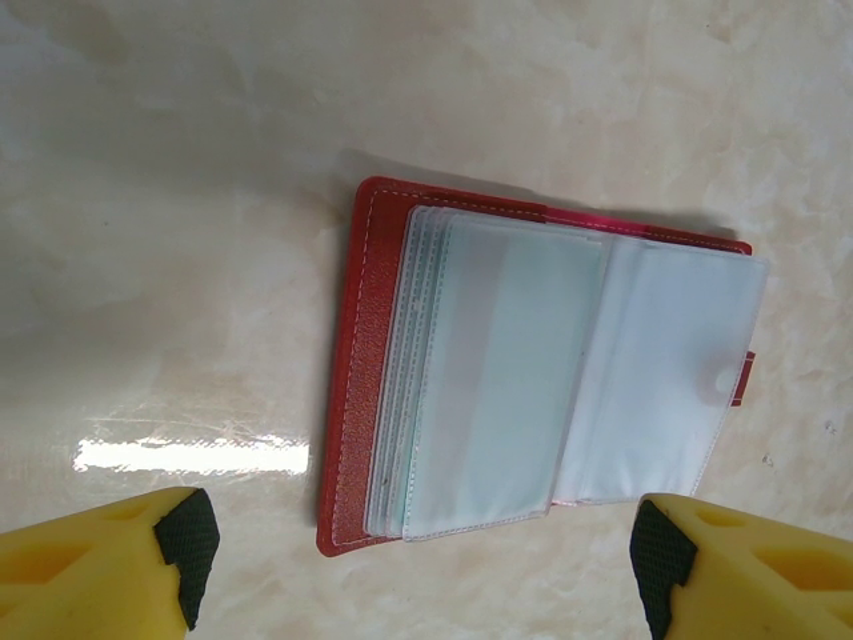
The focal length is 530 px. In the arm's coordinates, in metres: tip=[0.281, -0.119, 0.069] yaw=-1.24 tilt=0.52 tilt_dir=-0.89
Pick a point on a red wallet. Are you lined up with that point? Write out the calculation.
Red wallet: at (387, 200)
Going straight down, the gripper lands at: (330, 408)
Offset right in the picture ≈ 0.016 m
Offset up in the picture ≈ 0.053 m
Picture right, in the arm's axes = (cos(yaw), sin(yaw)) = (cos(-1.24), sin(-1.24)) = (0.325, -0.946)
Picture up, in the arm's axes = (-sin(yaw), cos(yaw)) = (0.946, 0.325)
Move = offset right × picture right + offset up × picture up = 0.016 × (0.325, -0.946) + 0.053 × (0.946, 0.325) = (0.055, 0.002) m
Target = tip + move = (0.281, -0.119) + (0.055, 0.002) = (0.336, -0.117) m
Length of the move = √(0.055² + 0.002²) = 0.055 m
Lined up (within 0.02 m)? 0.055 ≥ 0.02, so no
